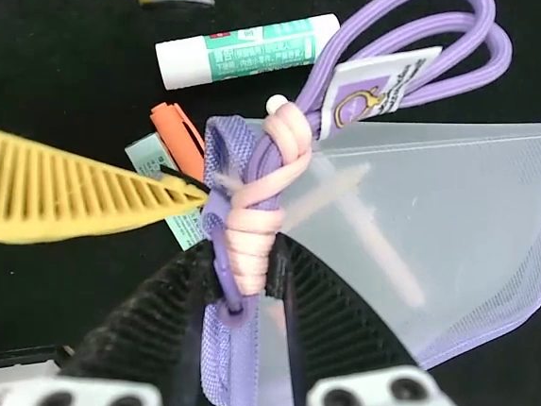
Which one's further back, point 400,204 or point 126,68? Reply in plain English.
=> My answer is point 400,204.
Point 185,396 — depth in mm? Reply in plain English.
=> The camera is 86 mm from point 185,396.
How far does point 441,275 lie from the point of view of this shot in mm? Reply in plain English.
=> Looks like 255 mm.
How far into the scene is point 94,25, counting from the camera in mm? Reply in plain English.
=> That's 192 mm.
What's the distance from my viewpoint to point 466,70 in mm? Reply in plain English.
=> That's 227 mm.
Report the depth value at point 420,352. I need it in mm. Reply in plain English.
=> 264 mm or so.
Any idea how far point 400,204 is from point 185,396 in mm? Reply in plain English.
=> About 180 mm.
